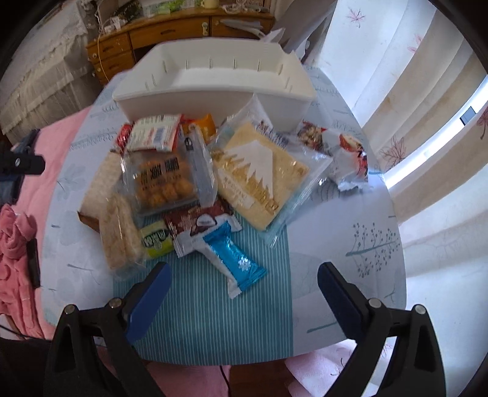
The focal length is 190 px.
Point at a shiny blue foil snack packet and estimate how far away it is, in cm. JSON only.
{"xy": [241, 270], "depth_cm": 19.5}
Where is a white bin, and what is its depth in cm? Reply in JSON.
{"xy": [197, 78], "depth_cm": 34.3}
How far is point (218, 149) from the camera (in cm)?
22.8
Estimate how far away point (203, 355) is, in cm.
17.3
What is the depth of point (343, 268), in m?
0.229
